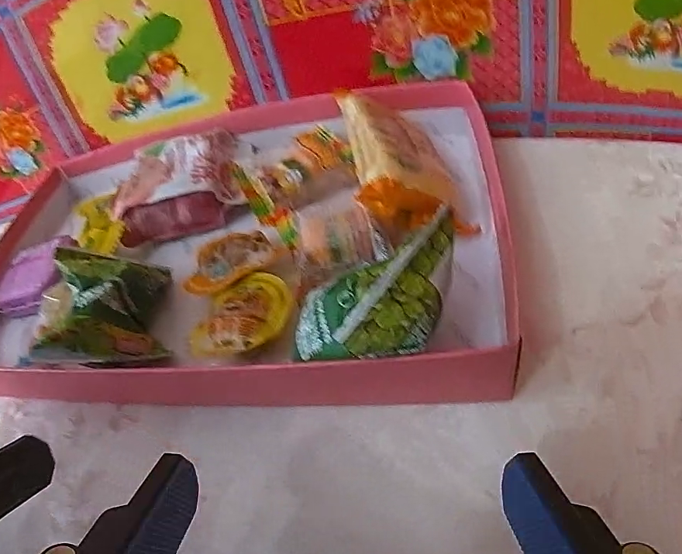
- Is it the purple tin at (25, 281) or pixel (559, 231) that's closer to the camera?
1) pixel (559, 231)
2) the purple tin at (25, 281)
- 1
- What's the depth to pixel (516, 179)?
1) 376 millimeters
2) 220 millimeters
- 2
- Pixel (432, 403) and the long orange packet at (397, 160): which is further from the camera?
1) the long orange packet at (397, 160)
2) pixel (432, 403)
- 1
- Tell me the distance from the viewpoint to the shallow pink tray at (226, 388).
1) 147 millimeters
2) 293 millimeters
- 1
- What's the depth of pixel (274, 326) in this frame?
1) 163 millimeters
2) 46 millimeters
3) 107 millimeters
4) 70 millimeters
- 1
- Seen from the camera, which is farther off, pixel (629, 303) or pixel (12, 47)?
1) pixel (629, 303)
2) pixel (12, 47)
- 2
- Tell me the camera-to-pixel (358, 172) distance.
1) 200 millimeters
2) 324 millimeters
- 1
